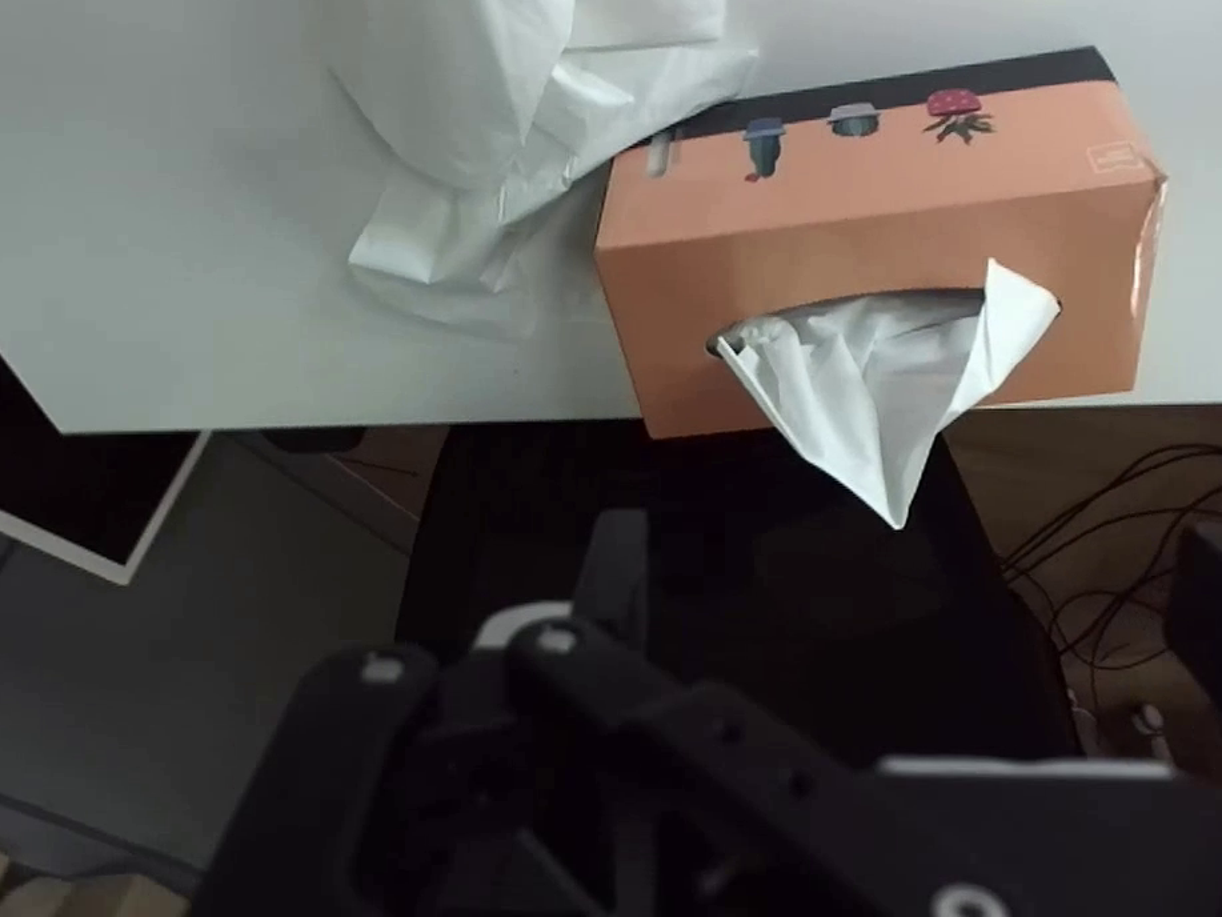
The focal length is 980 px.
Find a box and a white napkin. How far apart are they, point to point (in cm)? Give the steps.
Box: pixel (852, 188), depth ≈ 41.2 cm
White napkin: pixel (864, 368), depth ≈ 42.0 cm
Offset in the image plane ≈ 7.6 cm
Depth offset = 42.0 - 41.2 = 0.8 cm
Total distance = √(offset in the image plane² + depth offset²) = √(7.6² + 0.8²) = 7.6 cm
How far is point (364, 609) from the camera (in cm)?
171.7
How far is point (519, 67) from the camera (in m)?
0.424
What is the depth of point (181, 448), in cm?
126.2
